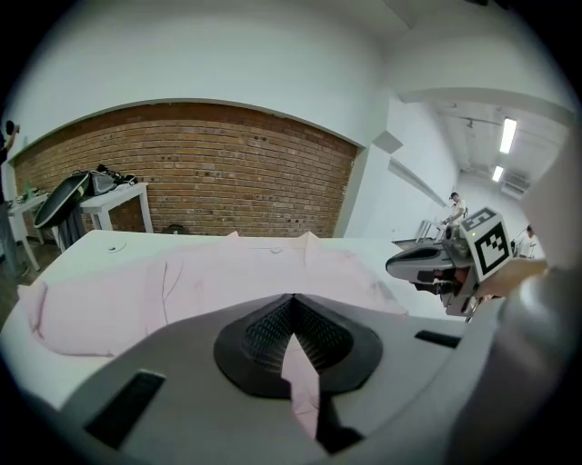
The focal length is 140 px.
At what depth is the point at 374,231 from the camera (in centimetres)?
220.3

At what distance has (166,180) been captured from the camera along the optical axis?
899 millimetres

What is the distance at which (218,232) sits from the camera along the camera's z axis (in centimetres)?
127.6

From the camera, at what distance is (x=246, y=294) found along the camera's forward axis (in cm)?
20.4

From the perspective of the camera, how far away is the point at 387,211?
2.119 metres

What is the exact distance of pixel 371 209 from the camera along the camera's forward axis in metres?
1.616

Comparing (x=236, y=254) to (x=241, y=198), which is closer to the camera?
(x=236, y=254)

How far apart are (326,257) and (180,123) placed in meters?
1.401

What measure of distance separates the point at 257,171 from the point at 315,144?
62.9 centimetres

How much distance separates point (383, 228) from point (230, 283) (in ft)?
9.068

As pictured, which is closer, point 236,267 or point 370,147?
point 236,267

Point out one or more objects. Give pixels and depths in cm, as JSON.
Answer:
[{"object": "collar", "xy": [311, 242], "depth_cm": 38.0}]

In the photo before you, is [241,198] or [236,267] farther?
[241,198]

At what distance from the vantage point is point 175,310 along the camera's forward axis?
0.143 meters

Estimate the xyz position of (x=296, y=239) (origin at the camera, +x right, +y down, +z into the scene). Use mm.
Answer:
(16, 33, 415)

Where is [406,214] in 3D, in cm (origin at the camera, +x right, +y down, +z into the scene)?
(246.9, -29.2, 242.4)

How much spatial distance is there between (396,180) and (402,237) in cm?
167.4

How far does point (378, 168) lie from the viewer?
1.387m
